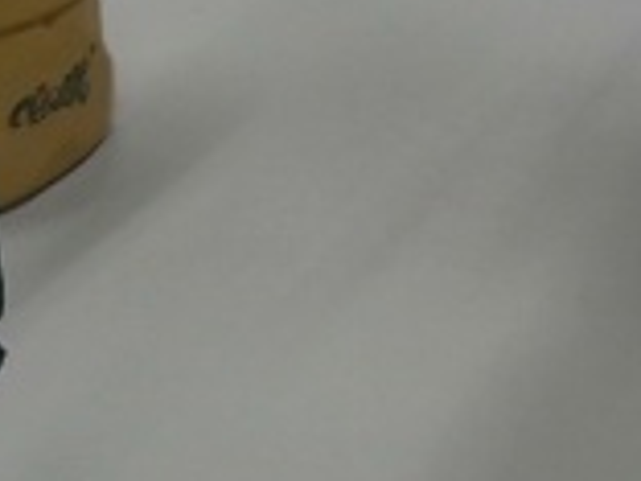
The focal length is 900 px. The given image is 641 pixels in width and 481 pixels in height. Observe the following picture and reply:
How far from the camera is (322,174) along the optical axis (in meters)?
0.299

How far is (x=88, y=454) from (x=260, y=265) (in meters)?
0.078

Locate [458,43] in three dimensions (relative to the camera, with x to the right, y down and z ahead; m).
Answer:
(0.057, -0.083, 0.372)

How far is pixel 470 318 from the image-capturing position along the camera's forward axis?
253 millimetres

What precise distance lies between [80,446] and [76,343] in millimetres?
33

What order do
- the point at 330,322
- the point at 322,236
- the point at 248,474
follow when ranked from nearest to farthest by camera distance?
1. the point at 248,474
2. the point at 330,322
3. the point at 322,236

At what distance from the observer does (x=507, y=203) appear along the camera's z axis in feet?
0.961

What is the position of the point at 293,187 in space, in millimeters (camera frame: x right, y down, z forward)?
(-9, -18, 293)

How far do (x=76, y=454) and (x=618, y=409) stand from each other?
0.445 feet

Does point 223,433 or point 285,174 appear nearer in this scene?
point 223,433

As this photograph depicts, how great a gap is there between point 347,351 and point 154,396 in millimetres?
52

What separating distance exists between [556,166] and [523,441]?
0.120 metres

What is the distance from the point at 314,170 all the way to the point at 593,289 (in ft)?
0.321

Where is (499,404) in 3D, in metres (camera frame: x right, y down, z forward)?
(0.045, 0.042, 0.231)

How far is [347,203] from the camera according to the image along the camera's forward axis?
0.945ft

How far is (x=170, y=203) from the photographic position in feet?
0.930

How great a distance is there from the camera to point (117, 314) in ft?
0.809

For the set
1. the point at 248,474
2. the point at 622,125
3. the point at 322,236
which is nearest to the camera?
the point at 248,474

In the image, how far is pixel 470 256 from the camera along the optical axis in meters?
0.272

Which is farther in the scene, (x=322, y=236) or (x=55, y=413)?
(x=322, y=236)

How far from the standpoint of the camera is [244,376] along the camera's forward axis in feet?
0.763

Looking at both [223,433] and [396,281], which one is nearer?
[223,433]

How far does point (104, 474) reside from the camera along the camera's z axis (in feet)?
0.682
